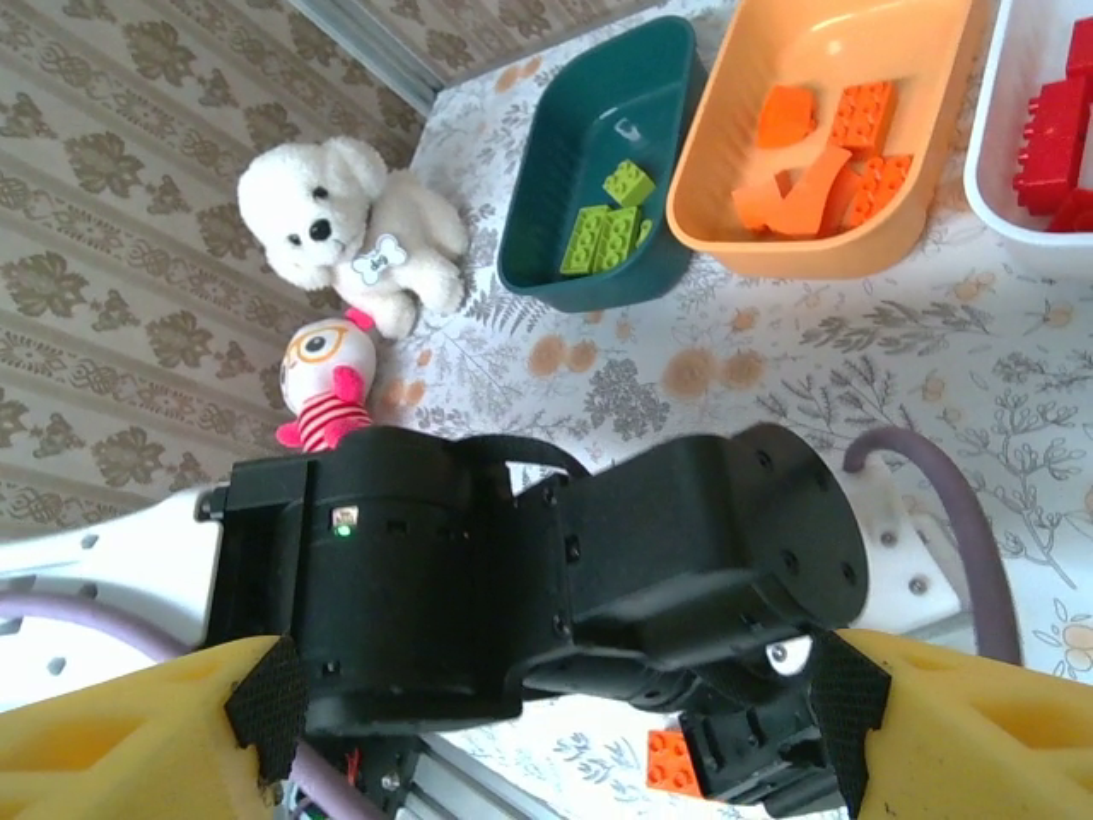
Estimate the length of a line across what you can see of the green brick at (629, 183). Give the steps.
True span ≈ 3.3 cm
Edges: (614, 199), (643, 170)
Span in pixels = √((643 - 614)² + (199 - 170)²) = 41 px
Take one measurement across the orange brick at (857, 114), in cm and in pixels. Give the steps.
True span ≈ 3.5 cm
Edges: (838, 109), (889, 124)
Span in pixels = √((889 - 838)² + (124 - 109)²) = 53 px
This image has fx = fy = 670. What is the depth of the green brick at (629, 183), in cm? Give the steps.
Depth = focal length · true span / span in pixels = 670 · 3.3 / 41 = 53.9 cm
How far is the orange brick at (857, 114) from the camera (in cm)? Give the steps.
Depth = focal length · true span / span in pixels = 670 · 3.5 / 53 = 44.2 cm
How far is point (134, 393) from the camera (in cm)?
72.6
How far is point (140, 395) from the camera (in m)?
0.73
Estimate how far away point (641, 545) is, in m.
0.16
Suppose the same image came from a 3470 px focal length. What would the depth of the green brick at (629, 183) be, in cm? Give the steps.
Depth = focal length · true span / span in pixels = 3470 · 3.3 / 41 = 279.3 cm
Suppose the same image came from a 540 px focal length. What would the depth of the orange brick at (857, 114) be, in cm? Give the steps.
Depth = focal length · true span / span in pixels = 540 · 3.5 / 53 = 35.7 cm
